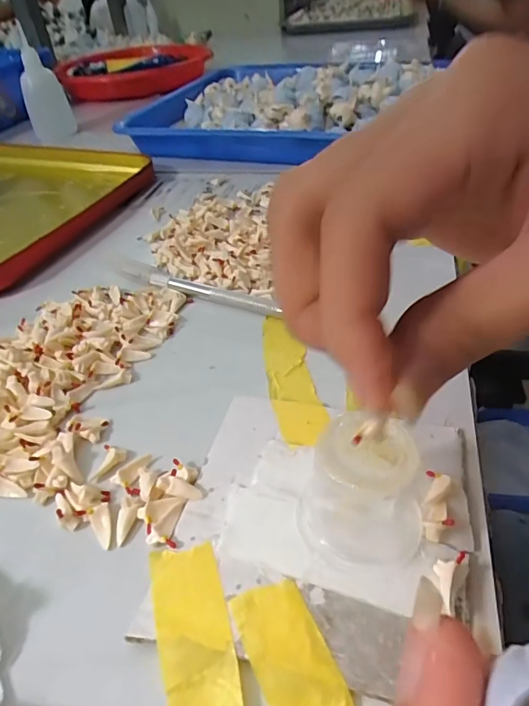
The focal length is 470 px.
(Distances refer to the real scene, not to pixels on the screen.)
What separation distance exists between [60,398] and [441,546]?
157 mm

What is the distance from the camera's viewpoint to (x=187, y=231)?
0.996 ft

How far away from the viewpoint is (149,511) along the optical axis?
15.8cm

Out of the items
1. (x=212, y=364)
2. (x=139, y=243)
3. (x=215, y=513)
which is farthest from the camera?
(x=139, y=243)

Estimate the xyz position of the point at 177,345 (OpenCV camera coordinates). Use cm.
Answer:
(-4.3, -0.4, 23.0)

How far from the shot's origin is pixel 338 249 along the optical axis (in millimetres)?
101

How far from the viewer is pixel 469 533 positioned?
145mm

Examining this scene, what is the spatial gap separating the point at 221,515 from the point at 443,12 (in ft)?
4.122

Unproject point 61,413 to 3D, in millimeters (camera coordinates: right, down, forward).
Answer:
(-85, 26, 197)

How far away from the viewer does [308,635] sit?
0.126 metres

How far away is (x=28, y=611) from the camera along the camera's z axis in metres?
0.140

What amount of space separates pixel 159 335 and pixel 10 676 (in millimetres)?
144

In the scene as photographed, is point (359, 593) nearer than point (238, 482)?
Yes

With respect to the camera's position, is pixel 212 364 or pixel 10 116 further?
pixel 10 116

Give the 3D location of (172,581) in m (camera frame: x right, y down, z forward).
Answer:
(-0.027, 0.068, 0.140)

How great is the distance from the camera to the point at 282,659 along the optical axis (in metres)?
0.121

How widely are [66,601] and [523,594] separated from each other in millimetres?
251

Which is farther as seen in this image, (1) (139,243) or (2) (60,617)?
(1) (139,243)

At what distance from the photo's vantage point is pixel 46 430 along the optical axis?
7.46 inches

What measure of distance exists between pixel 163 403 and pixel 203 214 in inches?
6.60

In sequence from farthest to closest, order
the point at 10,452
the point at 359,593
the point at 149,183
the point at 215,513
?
1. the point at 149,183
2. the point at 10,452
3. the point at 215,513
4. the point at 359,593

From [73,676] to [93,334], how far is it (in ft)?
0.471

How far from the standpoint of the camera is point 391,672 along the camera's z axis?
0.119 m
